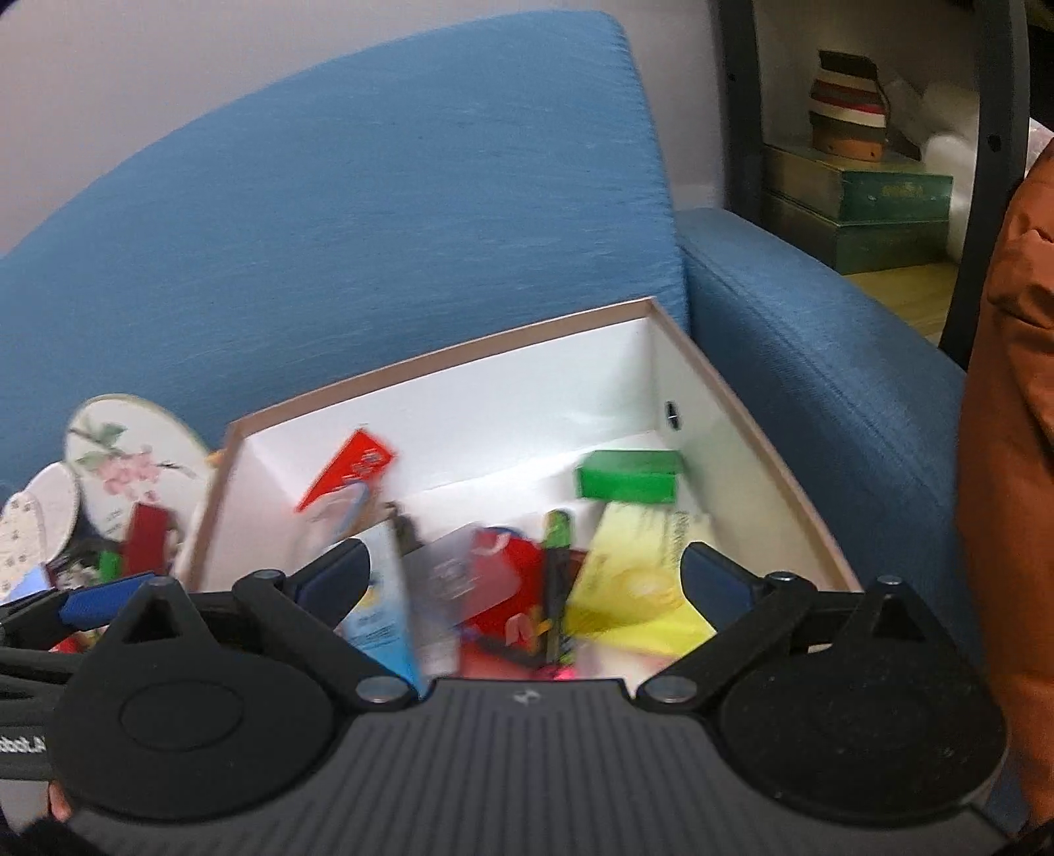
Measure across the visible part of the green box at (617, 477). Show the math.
True size ≈ 6.5 cm
Opposite edges: (576, 477), (677, 477)
Size in the image = 677 − 576 = 101 px
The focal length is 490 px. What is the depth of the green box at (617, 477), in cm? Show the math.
Depth = focal length × true size ÷ size in the image = 490 × 6.5 ÷ 101 = 31.5 cm
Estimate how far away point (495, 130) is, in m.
0.281
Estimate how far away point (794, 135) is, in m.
0.371
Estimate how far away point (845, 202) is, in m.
0.314
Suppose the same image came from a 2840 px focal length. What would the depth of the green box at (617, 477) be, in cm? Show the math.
Depth = focal length × true size ÷ size in the image = 2840 × 6.5 ÷ 101 = 182.8 cm
